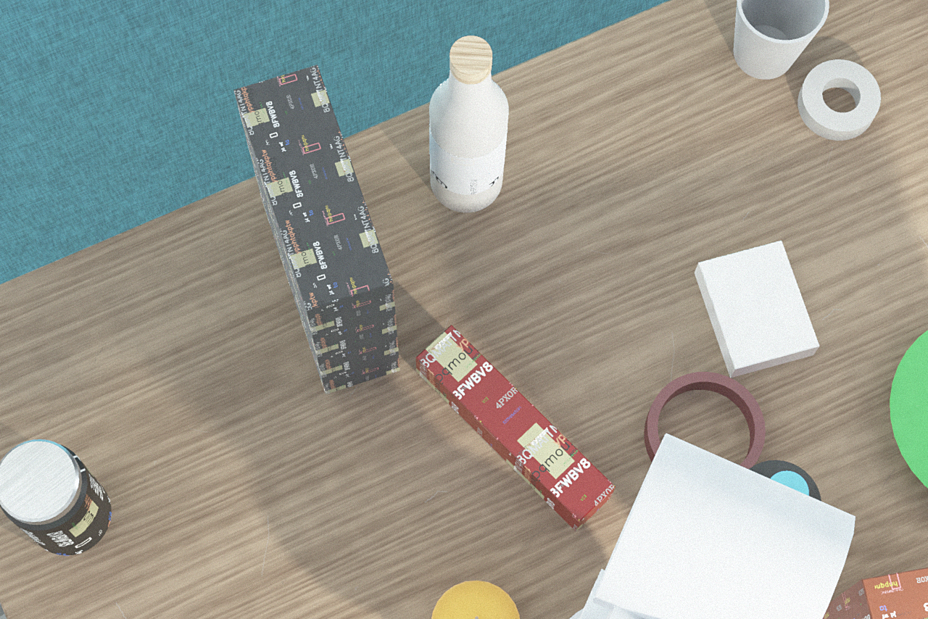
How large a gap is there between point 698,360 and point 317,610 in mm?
361

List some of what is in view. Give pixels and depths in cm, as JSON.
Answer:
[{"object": "cup", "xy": [776, 25], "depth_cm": 152.3}]

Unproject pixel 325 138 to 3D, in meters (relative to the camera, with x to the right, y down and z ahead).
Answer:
(-0.097, -0.120, 1.258)

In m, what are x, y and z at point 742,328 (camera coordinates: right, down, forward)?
(0.221, 0.015, 1.420)

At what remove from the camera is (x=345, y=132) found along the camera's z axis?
238.3 cm

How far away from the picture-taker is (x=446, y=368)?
1391mm

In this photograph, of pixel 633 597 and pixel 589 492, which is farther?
pixel 589 492

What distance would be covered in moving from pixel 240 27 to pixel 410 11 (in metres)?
0.244

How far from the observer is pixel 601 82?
4.965 feet

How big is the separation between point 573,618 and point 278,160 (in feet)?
1.332

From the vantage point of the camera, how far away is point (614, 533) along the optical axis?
1.395 meters

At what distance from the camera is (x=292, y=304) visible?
1.449m

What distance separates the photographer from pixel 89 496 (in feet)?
4.275

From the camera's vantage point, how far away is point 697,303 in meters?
1.454

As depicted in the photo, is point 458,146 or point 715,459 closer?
point 715,459

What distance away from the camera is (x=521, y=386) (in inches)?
56.31

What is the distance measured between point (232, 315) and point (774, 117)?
48.1 cm

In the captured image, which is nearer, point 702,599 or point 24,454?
point 702,599
